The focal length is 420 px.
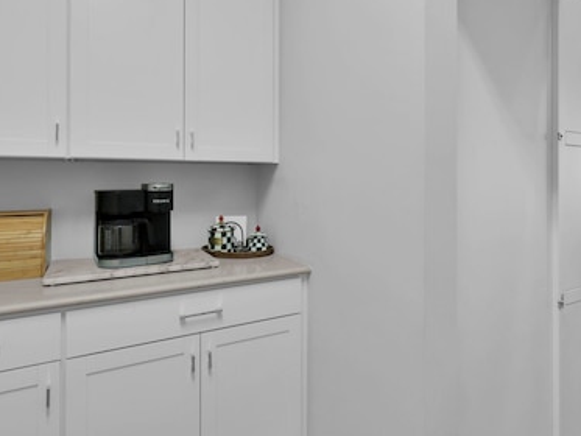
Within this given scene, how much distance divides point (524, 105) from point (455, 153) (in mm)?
546

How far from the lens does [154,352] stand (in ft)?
5.42

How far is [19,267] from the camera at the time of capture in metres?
1.75

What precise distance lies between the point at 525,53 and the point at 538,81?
13 cm

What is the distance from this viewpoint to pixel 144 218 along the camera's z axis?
193cm

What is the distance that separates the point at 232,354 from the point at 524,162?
139 centimetres

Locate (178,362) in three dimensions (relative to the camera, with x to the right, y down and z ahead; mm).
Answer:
(-407, 529, 1691)

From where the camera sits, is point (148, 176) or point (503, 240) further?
point (148, 176)

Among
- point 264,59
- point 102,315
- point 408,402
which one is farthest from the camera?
point 264,59

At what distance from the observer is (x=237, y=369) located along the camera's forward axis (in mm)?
1791

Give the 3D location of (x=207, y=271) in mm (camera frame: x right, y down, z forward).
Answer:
(-330, 212, 1816)

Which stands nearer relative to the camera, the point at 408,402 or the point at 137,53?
the point at 408,402

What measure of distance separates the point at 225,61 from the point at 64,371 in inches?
54.2

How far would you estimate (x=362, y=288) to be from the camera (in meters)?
1.53

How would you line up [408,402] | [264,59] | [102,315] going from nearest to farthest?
[408,402], [102,315], [264,59]

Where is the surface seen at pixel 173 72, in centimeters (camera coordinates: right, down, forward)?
(-51, -66, 186)

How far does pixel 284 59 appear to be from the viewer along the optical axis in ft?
6.59

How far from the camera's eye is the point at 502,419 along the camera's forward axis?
1549 mm

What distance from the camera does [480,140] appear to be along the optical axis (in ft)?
4.61

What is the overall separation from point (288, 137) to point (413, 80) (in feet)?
2.93

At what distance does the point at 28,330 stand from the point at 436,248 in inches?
52.0

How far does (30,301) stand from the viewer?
1475 millimetres
